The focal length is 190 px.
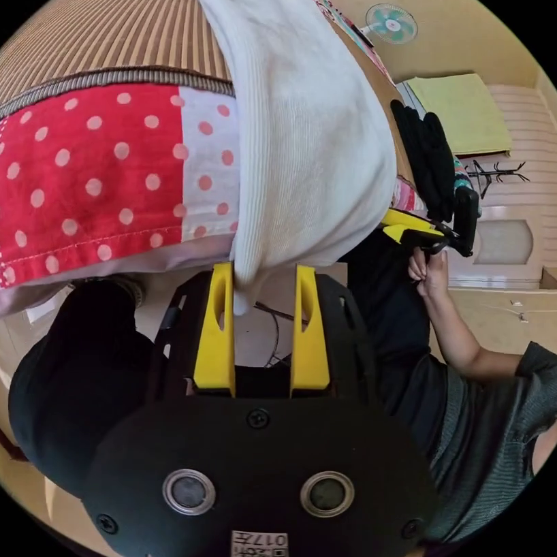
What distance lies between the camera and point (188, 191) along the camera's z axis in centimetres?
9.3

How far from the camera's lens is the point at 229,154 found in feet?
0.33

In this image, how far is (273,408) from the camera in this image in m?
0.05

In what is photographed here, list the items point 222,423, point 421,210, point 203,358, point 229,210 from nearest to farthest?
1. point 222,423
2. point 203,358
3. point 229,210
4. point 421,210

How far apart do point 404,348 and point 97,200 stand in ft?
1.88

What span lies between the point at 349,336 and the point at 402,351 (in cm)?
46.1

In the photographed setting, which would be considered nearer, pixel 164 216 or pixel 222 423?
pixel 222 423

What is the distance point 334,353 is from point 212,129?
133 millimetres

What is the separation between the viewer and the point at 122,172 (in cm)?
6.5

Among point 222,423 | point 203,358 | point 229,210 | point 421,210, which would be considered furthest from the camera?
point 421,210

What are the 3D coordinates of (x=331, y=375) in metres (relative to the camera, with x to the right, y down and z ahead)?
(0.020, 0.037, 0.067)

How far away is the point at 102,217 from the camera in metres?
0.07

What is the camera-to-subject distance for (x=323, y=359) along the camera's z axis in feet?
0.24

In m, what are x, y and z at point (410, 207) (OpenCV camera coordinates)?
(0.420, -0.218, 0.506)

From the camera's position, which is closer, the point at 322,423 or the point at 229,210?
the point at 322,423

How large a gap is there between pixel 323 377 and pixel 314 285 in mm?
51

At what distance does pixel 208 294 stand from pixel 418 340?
0.52 metres

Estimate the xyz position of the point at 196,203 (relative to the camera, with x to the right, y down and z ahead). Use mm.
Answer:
(-47, -43, 100)

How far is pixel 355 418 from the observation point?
0.05 metres

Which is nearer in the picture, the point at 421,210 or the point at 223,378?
the point at 223,378

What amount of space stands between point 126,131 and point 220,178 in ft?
0.20

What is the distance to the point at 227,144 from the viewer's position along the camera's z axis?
3.85 inches

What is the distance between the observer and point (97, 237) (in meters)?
0.07
